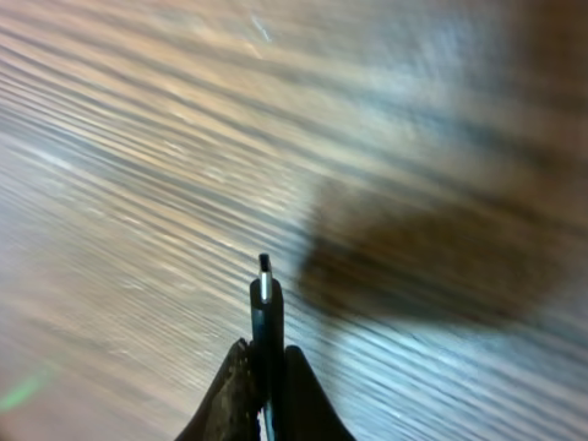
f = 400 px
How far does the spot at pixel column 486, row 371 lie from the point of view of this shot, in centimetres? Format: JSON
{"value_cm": 9.2}

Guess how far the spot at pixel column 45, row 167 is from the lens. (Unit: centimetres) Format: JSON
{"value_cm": 13.4}

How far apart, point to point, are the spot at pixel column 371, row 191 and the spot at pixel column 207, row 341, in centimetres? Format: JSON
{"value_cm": 8.0}

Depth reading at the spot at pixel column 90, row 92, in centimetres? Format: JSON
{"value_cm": 11.1}

